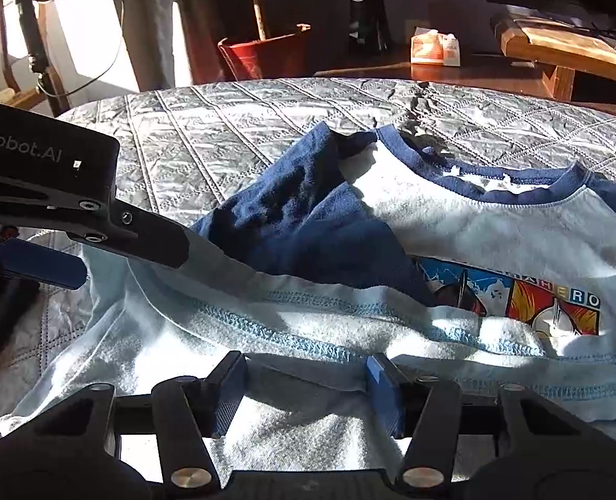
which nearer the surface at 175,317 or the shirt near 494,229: the surface at 175,317
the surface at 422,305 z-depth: 17.9 centimetres
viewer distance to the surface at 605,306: 16.8 centimetres
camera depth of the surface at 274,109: 40.4 centimetres
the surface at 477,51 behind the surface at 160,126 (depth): 57.4 centimetres
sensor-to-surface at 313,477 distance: 5.5 centimetres
